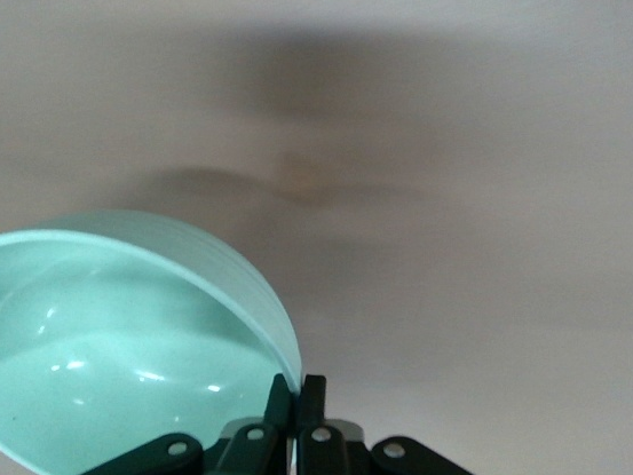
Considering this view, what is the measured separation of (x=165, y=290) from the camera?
0.611ft

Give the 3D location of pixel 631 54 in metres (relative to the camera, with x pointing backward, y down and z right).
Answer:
(-0.177, -0.076, 0.130)

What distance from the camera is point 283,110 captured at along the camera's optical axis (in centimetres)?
20.6

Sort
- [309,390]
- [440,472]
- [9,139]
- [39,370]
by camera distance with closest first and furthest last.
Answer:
[440,472] < [309,390] < [39,370] < [9,139]

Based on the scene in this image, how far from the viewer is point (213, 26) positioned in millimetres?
193

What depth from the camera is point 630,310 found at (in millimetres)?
232

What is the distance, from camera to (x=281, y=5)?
186 mm

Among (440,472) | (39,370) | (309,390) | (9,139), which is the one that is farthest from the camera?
(9,139)

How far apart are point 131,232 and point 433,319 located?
17.4cm

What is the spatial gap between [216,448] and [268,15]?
16.6 cm

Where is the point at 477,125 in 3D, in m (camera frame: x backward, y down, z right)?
(-0.198, -0.051, 0.073)

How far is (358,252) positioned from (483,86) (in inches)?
3.95

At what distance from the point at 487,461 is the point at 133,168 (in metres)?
0.29

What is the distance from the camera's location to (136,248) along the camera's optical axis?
0.431 ft

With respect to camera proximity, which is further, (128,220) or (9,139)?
(9,139)

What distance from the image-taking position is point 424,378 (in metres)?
0.27

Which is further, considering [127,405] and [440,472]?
[127,405]

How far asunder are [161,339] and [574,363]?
0.23m

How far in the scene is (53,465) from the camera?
175 millimetres

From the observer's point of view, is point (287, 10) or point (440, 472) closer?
point (440, 472)

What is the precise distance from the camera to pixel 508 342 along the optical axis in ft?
0.82

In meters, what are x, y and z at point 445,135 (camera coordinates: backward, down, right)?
(-0.202, -0.047, 0.060)

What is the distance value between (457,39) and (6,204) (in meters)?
0.25
